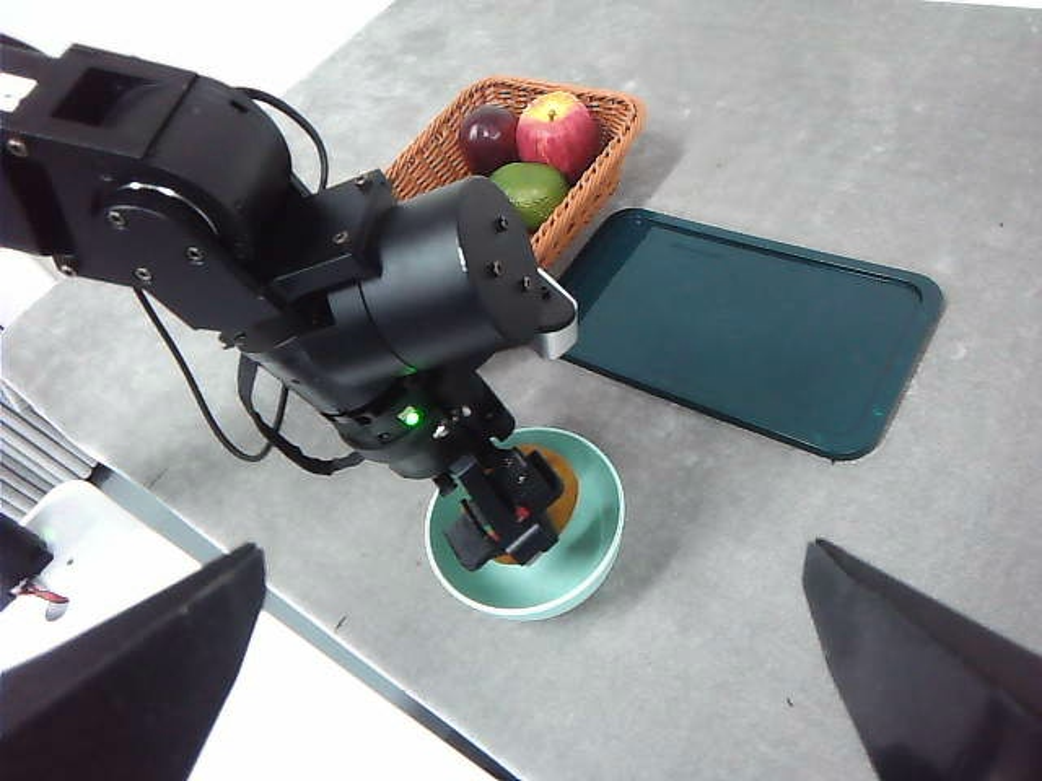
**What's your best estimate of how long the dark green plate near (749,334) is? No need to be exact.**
It measures roughly 27 cm.

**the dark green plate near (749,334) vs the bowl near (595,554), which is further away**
The dark green plate is further away.

